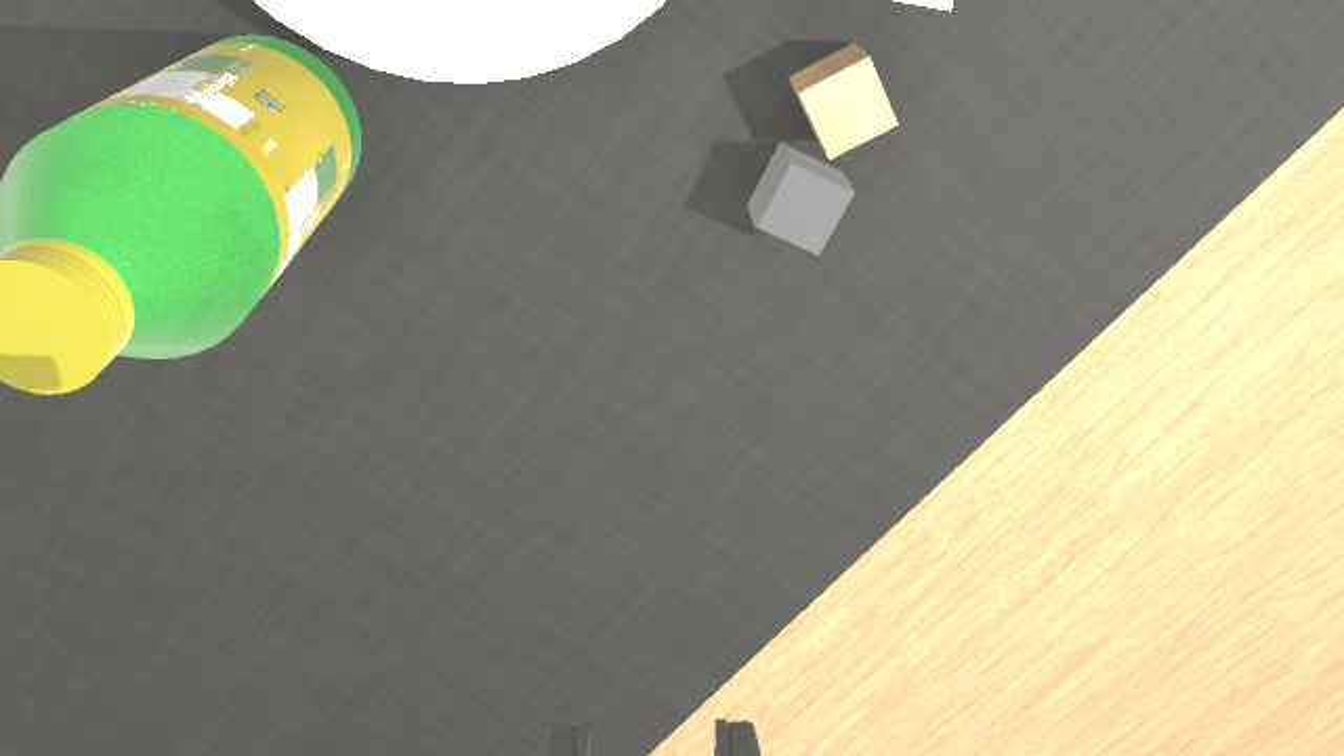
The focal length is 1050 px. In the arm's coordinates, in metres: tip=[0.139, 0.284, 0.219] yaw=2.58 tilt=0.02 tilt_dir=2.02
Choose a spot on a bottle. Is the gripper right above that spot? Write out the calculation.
Bottle: at (166, 208)
Where the gripper would land: (635, 156)
Gap right in the picture ≈ -0.107 m
Gap up in the picture ≈ 0.025 m (measured in the arm's xy plane; from this camera angle, the point appears below the landing spot)
Picture right, in the arm's axes = (cos(yaw), sin(yaw)) = (cos(2.58), sin(2.58)) = (-0.846, 0.533)
Picture up, in the arm's axes = (-sin(yaw), cos(yaw)) = (-0.533, -0.846)
Move = gap right × picture right + gap up × picture up = -0.107 × (-0.846, 0.533) + 0.025 × (-0.533, -0.846) = (0.077, -0.078) m
Target = tip + move = (0.139, 0.284) + (0.077, -0.078) = (0.216, 0.206) m
Distance to move = √(0.077² + (-0.078)²) = 0.110 m
Lined up (within 0.02 m)? 0.110 ≥ 0.02, so no
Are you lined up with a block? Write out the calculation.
Block: at (843, 99)
Where the gripper would land: (635, 156)
Gap right in the picture ≈ 0.066 m
Gap up in the picture ≈ 0.025 m
Picture right, in the arm's axes = (cos(yaw), sin(yaw)) = (cos(2.58), sin(2.58)) = (-0.846, 0.533)
Picture up, in the arm's axes = (-sin(yaw), cos(yaw)) = (-0.533, -0.846)
Move = gap right × picture right + gap up × picture up = 0.066 × (-0.846, 0.533) + 0.025 × (-0.533, -0.846) = (-0.069, 0.014) m
Target = tip + move = (0.139, 0.284) + (-0.069, 0.014) = (0.070, 0.298) m
Distance to move = √((-0.069)² + 0.014²) = 0.070 m
Lined up (within 0.02 m)? 0.070 ≥ 0.02, so no
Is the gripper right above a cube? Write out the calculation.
Cube: at (799, 200)
Where the gripper would land: (635, 156)
Gap right in the picture ≈ 0.054 m
Gap up in the picture ≈ -0.009 m
Picture right, in the arm's axes = (cos(yaw), sin(yaw)) = (cos(2.58), sin(2.58)) = (-0.846, 0.533)
Picture up, in the arm's axes = (-sin(yaw), cos(yaw)) = (-0.533, -0.846)
Move = gap right × picture right + gap up × picture up = 0.054 × (-0.846, 0.533) + (-0.009) × (-0.533, -0.846) = (-0.041, 0.036) m
Target = tip + move = (0.139, 0.284) + (-0.041, 0.036) = (0.098, 0.320) m
Distance to move = √((-0.041)² + 0.036²) = 0.055 m
Lined up (within 0.02 m)? 0.055 ≥ 0.02, so no
